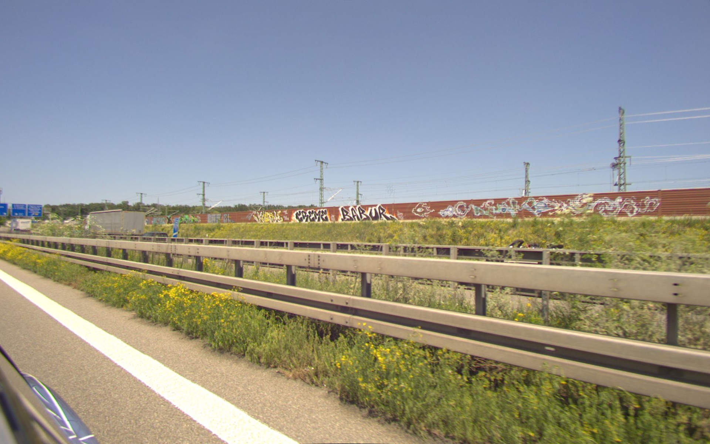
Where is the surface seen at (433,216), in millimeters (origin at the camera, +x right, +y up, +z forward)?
(9390, 436, 41244)

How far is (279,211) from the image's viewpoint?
59.7 meters

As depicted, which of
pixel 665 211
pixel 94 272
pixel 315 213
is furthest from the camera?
pixel 315 213

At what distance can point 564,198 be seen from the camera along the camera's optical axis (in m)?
32.8

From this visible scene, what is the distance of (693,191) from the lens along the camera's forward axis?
27175mm

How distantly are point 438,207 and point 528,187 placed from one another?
3290 cm

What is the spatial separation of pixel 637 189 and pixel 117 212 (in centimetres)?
5348

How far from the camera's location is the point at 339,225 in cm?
4800

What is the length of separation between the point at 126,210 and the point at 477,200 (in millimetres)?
39177

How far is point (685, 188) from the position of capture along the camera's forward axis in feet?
90.4

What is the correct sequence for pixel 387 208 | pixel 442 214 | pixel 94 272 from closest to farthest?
pixel 94 272 → pixel 442 214 → pixel 387 208

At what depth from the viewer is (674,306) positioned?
2.47 m

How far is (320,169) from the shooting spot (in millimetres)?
66648

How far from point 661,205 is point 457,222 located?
15931 mm

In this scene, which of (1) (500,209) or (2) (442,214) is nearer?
(1) (500,209)

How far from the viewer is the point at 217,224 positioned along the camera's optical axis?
67.2 meters

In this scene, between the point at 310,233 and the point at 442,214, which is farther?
the point at 310,233

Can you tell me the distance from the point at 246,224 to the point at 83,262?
5377 cm

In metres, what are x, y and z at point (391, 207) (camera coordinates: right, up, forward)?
(5.12, 1.62, 45.03)

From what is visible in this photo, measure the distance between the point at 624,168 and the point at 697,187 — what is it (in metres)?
10.8

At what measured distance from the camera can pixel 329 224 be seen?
163ft

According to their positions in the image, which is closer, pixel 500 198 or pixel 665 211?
pixel 665 211

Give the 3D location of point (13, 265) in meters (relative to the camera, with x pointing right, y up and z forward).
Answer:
(-13.61, -1.78, 14.95)
